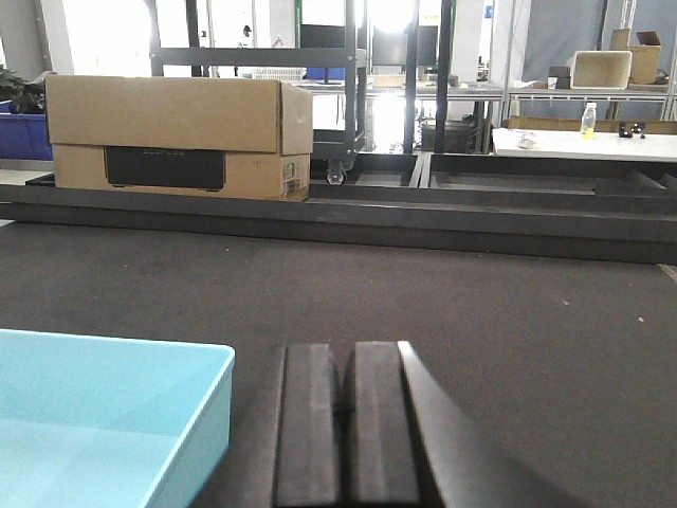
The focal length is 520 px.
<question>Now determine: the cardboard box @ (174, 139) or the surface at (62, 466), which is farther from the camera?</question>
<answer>the cardboard box @ (174, 139)</answer>
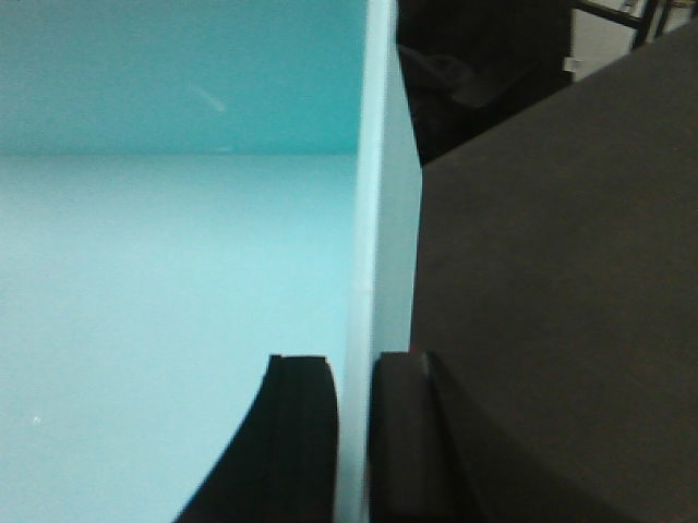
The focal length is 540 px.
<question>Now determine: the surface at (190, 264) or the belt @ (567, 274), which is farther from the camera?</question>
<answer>the belt @ (567, 274)</answer>
